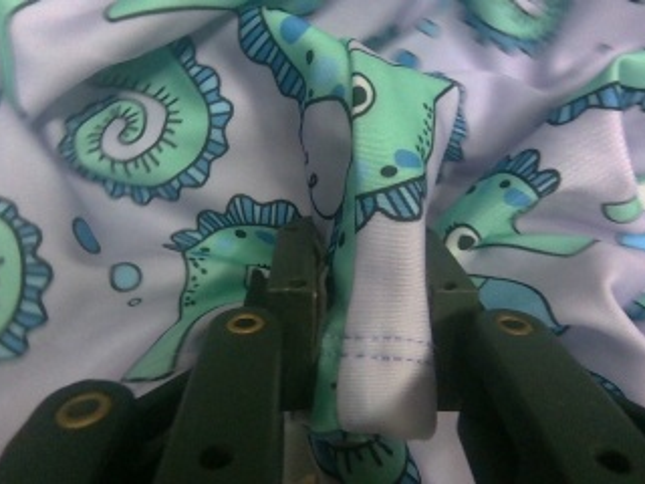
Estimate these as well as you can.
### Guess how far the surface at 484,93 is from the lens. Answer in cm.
Estimated at 12.5cm.

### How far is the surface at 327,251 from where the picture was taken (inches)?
Maybe 3.7in.

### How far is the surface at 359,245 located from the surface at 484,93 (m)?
About 0.073m.

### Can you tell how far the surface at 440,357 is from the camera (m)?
The surface at 440,357 sits about 0.078m away.

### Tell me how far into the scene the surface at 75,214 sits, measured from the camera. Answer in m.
Somewhere near 0.108m.

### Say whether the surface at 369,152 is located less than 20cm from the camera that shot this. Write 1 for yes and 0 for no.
1

